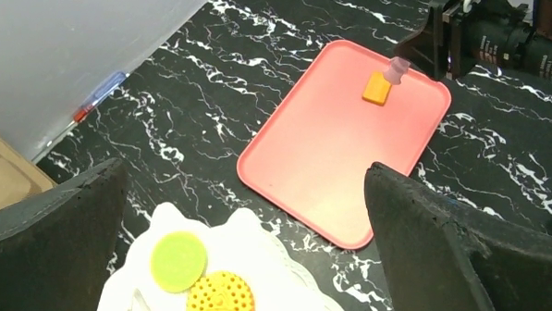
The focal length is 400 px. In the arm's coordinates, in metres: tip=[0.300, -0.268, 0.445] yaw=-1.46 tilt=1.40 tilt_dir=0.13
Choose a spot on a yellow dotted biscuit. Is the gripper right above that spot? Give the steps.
Yellow dotted biscuit: pixel (221, 302)
Where the gripper would land: (272, 257)
Gap right in the picture ≈ -0.036 m
Gap up in the picture ≈ -0.031 m
Picture right, in the arm's axes = (cos(yaw), sin(yaw)) = (cos(-1.46), sin(-1.46)) = (0.111, -0.994)
Picture up, in the arm's axes = (-sin(yaw), cos(yaw)) = (0.994, 0.111)
Move = gap right × picture right + gap up × picture up = -0.036 × (0.111, -0.994) + (-0.031) × (0.994, 0.111) = (-0.035, 0.032) m
Target = tip + move = (0.300, -0.268) + (-0.035, 0.032) = (0.265, -0.236) m
Length of the move = √((-0.035)² + 0.032²) = 0.047 m
Lined up (within 0.02 m)? 0.047 ≥ 0.02, so no
